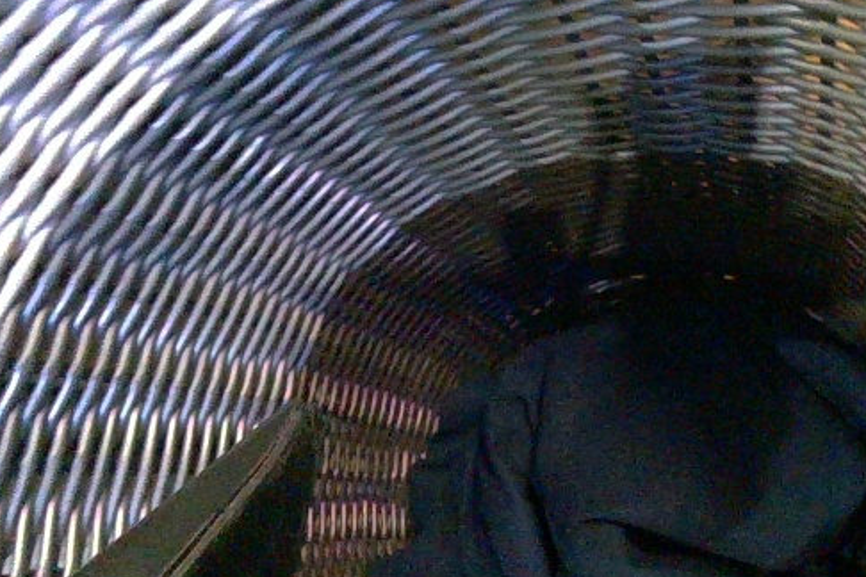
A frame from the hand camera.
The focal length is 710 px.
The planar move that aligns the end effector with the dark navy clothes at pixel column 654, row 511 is 4 cm to the right and 17 cm down.
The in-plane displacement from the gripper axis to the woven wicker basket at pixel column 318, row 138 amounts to 9 cm to the left and 3 cm down.
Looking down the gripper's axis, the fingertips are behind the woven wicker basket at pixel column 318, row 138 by 18 cm.
